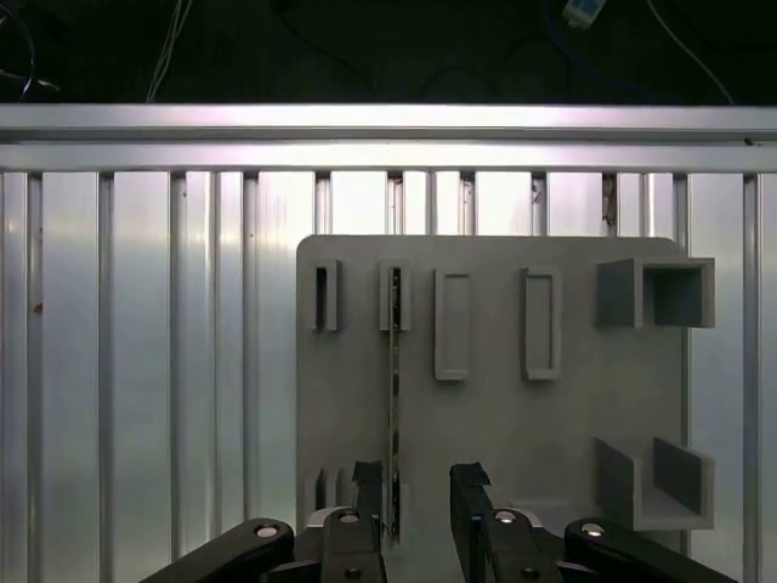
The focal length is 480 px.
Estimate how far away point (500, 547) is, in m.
0.096
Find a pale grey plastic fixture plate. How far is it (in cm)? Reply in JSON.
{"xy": [540, 343], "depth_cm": 24.8}
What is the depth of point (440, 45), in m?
1.078
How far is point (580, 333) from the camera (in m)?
0.256
